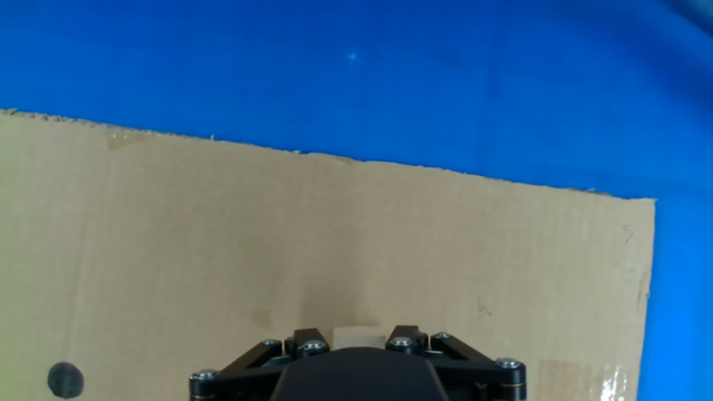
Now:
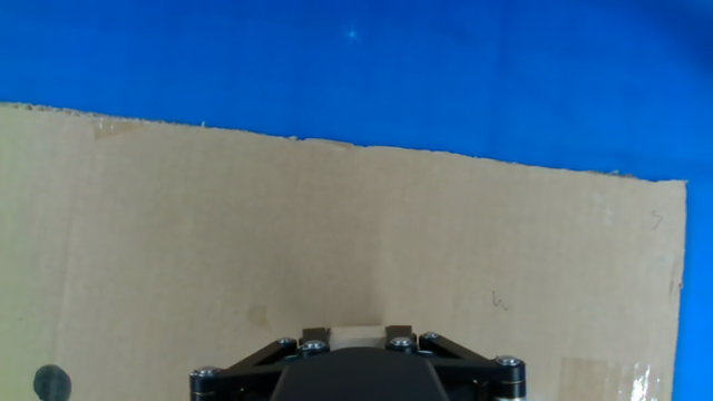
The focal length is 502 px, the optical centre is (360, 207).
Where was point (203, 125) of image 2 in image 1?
[212, 138]
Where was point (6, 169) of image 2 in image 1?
[21, 176]
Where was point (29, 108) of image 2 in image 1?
[45, 118]
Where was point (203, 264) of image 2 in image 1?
[210, 269]
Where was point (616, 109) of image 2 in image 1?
[594, 132]
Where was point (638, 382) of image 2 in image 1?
[608, 383]
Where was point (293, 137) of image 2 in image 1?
[297, 151]
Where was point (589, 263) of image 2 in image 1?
[567, 273]
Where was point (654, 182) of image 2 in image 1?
[627, 199]
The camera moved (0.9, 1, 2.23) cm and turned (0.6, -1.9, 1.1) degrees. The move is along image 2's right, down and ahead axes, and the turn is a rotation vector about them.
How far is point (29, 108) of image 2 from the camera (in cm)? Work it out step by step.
In image 1: (45, 118)
Lens distortion: small
Without the rotation = (45, 118) rotated by (-0.6, 1.9, -1.1) degrees = (67, 131)
Shift in x = 67 - 29 = 38 px
Pixels from centre = 67 - 360 = -293 px
Depth = (focal length * move right - pixels from centre * move ahead) / shift = (502 * 0.9 - (-293) * 2.23) / 38 = (451.8 - (-653.39)) / 38 = 1105.19 / 38 = 29.1 cm
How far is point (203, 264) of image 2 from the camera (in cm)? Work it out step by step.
In image 1: (210, 269)
Lens distortion: small
Without the rotation = (210, 269) rotated by (-0.6, 1.9, -1.1) degrees = (229, 276)
Shift in x = 229 - 203 = 26 px
Pixels from centre = 229 - 360 = -131 px
Depth = (focal length * move right - pixels from centre * move ahead) / shift = (502 * 0.9 - (-131) * 2.23) / 26 = (451.8 - (-292.13)) / 26 = 743.93 / 26 = 28.6 cm
